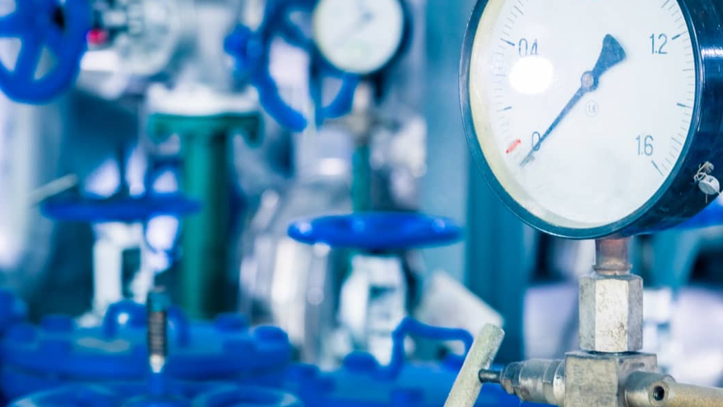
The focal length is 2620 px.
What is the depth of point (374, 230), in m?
2.154
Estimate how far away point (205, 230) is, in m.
2.571
